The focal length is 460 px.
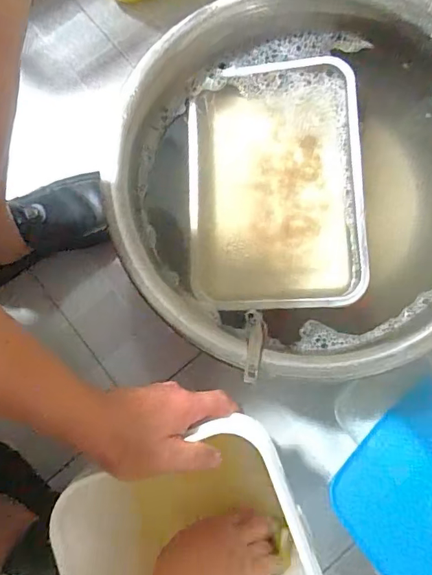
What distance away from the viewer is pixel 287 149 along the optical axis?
0.580 metres

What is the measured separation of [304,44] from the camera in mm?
575

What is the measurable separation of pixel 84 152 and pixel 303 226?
0.478 meters

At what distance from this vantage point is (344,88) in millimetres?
560

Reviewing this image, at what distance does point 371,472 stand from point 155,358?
31.5cm

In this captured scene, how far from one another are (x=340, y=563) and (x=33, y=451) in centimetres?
41.9

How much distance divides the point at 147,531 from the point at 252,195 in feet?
1.404

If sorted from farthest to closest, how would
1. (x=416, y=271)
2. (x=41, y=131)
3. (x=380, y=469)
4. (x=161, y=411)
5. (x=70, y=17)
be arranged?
(x=41, y=131), (x=70, y=17), (x=416, y=271), (x=380, y=469), (x=161, y=411)

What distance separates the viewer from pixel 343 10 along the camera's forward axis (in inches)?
21.65

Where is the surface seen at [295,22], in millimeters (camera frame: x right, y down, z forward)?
(101, -339, 564)

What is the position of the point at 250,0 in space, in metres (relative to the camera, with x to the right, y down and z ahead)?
(0.043, -0.349, 0.538)

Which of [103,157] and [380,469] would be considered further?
[103,157]

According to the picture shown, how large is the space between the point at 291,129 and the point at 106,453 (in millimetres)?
428

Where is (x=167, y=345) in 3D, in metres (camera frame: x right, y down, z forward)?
(-0.068, 0.081, 0.667)

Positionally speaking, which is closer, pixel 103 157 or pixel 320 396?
pixel 320 396

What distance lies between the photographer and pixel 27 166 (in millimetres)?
865

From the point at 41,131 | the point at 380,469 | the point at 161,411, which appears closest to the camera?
the point at 161,411

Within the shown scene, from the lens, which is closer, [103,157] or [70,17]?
[70,17]

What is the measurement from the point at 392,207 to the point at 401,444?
0.308 meters

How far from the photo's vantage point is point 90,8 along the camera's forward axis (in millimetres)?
719

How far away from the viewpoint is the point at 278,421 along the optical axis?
0.619 meters

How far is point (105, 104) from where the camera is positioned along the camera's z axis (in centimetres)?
75.0

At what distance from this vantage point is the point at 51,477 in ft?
2.117
